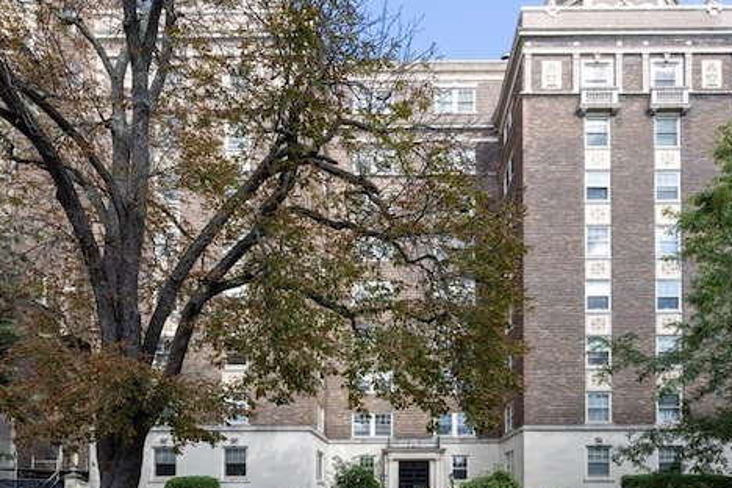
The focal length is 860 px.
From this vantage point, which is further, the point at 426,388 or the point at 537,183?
the point at 537,183

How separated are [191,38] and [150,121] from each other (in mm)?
2827

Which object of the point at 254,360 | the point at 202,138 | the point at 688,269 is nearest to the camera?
the point at 254,360

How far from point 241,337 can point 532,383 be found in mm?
21429

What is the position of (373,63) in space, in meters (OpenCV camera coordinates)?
(0.12, -3.05, 14.45)

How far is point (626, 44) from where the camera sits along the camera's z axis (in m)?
35.7

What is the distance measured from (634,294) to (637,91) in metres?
8.52

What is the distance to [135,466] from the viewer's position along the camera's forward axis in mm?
16458

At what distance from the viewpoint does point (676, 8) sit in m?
35.7

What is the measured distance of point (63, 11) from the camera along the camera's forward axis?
1703cm

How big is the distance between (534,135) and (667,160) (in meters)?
5.63

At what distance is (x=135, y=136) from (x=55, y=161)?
1815mm

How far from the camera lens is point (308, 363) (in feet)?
48.5

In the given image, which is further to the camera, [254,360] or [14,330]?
[14,330]

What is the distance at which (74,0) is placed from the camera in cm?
1671

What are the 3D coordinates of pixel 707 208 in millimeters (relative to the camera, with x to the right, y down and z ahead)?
(8441, -868, 20984)

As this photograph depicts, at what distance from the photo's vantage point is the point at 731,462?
32645 mm

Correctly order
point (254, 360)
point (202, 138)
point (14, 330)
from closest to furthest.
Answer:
point (254, 360) → point (202, 138) → point (14, 330)

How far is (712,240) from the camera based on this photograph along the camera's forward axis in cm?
2011

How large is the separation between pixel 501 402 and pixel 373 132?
226 inches

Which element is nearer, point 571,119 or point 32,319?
point 32,319

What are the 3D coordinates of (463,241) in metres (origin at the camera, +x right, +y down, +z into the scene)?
(1.71, -0.04, 14.95)

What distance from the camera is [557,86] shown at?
36029mm
